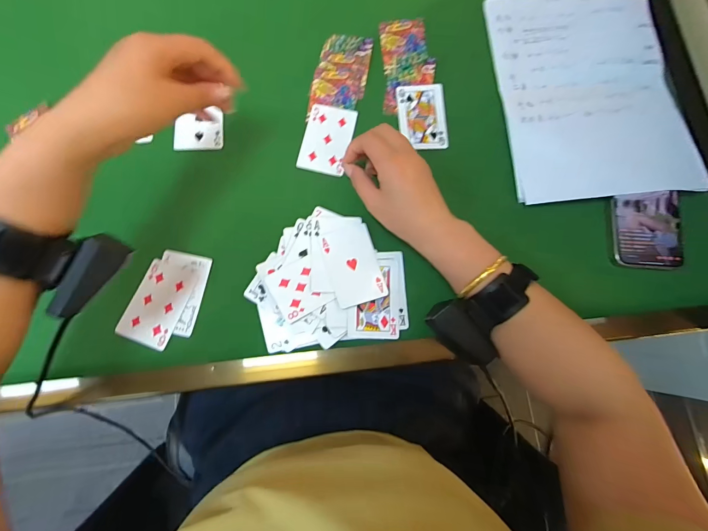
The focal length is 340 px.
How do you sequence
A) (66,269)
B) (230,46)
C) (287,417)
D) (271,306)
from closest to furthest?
(66,269)
(271,306)
(287,417)
(230,46)

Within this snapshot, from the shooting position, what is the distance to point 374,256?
0.38m

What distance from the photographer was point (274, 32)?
3.011 feet

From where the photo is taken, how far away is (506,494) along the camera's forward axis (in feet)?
1.33

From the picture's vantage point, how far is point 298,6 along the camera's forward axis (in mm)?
908

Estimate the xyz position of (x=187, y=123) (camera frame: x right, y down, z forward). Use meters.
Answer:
(-0.206, -0.176, 0.416)

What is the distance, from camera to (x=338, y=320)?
1.182 ft

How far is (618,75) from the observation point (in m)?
0.43

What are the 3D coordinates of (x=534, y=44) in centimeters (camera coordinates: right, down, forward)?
(23.8, -29.0, 44.2)

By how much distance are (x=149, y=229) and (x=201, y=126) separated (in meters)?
0.14

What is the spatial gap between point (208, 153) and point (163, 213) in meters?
0.09

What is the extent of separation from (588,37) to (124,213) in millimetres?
621

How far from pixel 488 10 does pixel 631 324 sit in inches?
19.18

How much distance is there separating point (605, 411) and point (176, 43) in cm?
46.4

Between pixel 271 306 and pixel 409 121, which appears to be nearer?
pixel 271 306

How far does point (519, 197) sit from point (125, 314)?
0.46 meters

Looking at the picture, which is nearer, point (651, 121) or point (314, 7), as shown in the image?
point (651, 121)

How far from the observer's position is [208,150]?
40.7 cm

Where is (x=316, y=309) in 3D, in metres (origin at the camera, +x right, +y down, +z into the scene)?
(-0.040, 0.047, 0.361)

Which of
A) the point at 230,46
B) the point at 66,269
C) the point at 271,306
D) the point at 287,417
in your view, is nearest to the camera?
the point at 66,269

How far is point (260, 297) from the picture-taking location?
0.36 meters

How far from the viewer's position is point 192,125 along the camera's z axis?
0.42 m

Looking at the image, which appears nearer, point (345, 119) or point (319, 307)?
point (319, 307)
